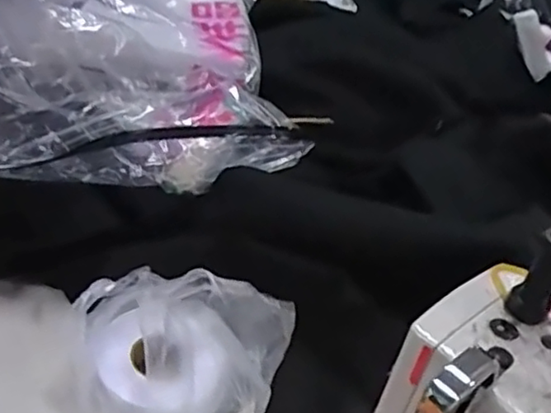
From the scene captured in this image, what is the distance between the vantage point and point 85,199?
517mm

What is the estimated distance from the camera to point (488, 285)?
0.944 ft

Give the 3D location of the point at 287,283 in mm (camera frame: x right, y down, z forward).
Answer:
(10, 63, 519)

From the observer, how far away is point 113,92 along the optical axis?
0.573 meters

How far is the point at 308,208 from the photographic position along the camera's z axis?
21.00 inches

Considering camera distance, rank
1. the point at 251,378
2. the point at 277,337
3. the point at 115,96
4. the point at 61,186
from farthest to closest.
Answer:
the point at 115,96 → the point at 61,186 → the point at 277,337 → the point at 251,378

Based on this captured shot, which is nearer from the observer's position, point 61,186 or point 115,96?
point 61,186

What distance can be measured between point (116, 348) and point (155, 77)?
0.973 feet

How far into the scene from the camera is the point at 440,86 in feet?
2.550

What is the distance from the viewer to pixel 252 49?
69.4 cm

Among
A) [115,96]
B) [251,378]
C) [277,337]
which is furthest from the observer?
[115,96]

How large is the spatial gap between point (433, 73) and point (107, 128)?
1.380ft

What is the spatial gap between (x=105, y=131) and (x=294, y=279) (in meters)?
0.203

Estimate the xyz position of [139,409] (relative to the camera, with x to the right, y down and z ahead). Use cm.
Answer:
(-9.3, 14.0, 42.8)

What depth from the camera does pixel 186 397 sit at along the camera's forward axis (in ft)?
1.387

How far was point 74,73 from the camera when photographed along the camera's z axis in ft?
1.916

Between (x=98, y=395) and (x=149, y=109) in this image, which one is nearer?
(x=98, y=395)

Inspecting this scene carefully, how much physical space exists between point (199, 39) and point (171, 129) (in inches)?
6.12

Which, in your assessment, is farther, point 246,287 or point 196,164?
point 196,164

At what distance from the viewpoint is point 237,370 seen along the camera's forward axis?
0.411 m

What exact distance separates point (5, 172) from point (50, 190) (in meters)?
0.038

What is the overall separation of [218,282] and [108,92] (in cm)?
22.9

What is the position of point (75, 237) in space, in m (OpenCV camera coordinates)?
(-0.162, 0.025, 0.503)
